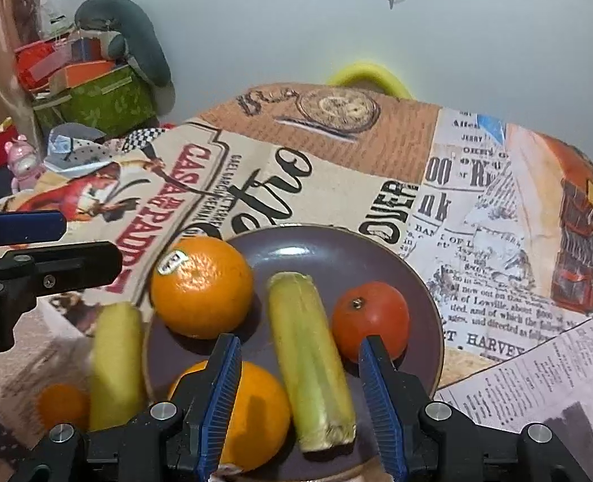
> What's the z-distance of the dark purple plate at (x=380, y=265) from the camera (inches)? Format: JSON
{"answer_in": 9.8}
> Give the depth of the stickered orange at (x=202, y=286) relative to the camera. Give it in inches. Format: JSON
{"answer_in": 7.7}
> Range to the spot at (x=489, y=215) (inches)? Format: JSON
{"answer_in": 12.9}
> What's the range from the camera to the red tomato at (x=371, y=319) (inches)? Format: JSON
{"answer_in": 7.3}
> What distance separates the spot at (x=271, y=161) from the camera (inches)? Format: JSON
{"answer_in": 16.6}
> How far is the printed newspaper-pattern tablecloth at (x=561, y=384) from me, looking through this camera (inches)? Format: JSON
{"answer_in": 7.0}
> Length of the straight line joining the red tomato at (x=371, y=319) and the stickered orange at (x=202, y=286) (inches)? Format: JSON
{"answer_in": 3.9}
